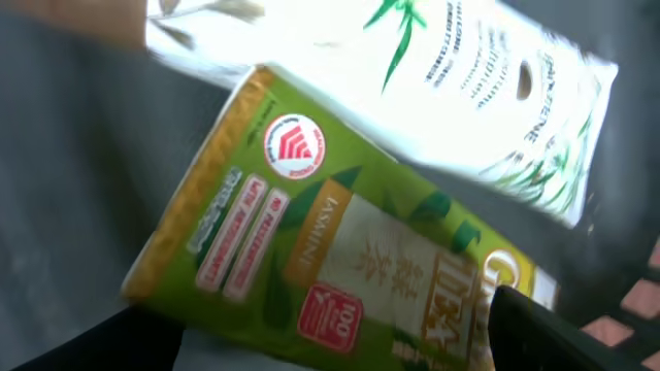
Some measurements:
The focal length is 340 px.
The lateral offset of the green jasmine tea carton at (308, 227) from the gripper fingertips is 0.004 m to the left.
